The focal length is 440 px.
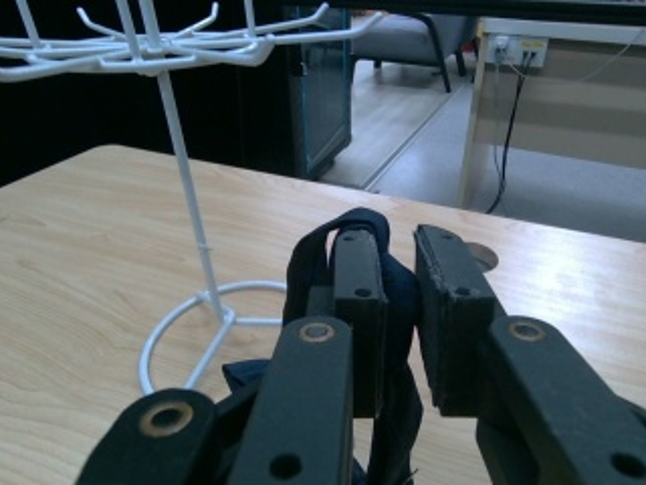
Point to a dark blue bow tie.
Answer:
(398, 304)

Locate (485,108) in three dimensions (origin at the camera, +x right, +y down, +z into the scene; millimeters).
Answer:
(520, -429, 1359)

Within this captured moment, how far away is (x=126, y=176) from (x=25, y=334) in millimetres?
270

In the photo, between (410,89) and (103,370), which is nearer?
(103,370)

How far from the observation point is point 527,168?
1.988m

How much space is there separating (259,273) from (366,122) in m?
2.264

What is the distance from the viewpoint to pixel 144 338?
0.335 metres

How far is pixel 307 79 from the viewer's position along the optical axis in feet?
5.266

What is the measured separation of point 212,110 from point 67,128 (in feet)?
1.322

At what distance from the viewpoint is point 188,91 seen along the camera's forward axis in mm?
1421

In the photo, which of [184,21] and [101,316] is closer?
[101,316]

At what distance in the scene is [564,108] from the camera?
1253 mm

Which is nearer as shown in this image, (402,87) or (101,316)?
(101,316)

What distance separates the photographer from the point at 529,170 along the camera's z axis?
1974mm

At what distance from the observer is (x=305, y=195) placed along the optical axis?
1.675ft

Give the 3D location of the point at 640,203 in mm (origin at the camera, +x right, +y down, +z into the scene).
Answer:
(1302, -161, 1682)

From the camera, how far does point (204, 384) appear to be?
0.975 ft

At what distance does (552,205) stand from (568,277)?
153.8cm
